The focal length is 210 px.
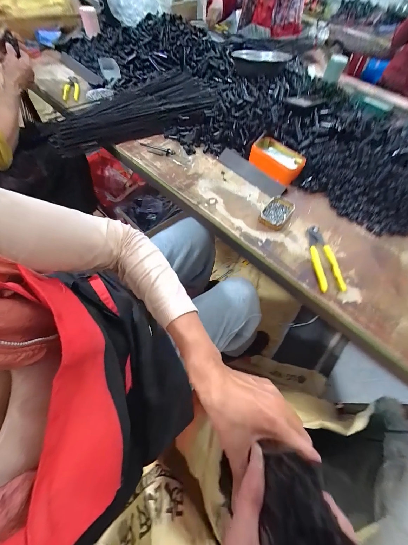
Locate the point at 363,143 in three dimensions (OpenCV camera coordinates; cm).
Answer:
(45.2, -36.5, 60.6)

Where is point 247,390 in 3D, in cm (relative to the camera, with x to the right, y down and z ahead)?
(4.8, 13.1, 23.8)

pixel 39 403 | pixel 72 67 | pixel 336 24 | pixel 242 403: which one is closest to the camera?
pixel 39 403

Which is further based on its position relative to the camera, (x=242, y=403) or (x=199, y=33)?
(x=199, y=33)

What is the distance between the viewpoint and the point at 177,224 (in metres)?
0.533

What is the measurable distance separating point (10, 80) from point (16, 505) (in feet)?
3.544

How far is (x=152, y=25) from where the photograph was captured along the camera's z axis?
2.798 ft

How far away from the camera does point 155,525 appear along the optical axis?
56.4 centimetres

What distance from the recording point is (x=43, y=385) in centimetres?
19.5

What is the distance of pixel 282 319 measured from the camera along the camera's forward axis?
114.0cm

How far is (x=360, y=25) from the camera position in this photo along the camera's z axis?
1.565m

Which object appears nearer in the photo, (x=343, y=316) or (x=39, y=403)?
(x=39, y=403)

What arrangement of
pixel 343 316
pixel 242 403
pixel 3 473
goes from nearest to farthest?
1. pixel 3 473
2. pixel 242 403
3. pixel 343 316

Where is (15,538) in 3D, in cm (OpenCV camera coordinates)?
(-12.5, 17.6, 14.2)

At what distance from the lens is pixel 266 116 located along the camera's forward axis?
2.011ft

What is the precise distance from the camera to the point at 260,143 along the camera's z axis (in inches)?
23.95

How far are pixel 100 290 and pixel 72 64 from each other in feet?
3.048

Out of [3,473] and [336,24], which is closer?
[3,473]

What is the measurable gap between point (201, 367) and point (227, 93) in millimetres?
902

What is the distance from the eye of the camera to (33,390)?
7.38 inches

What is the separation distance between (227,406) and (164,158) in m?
0.624

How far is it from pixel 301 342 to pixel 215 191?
92.4 cm

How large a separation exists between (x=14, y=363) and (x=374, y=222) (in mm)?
687
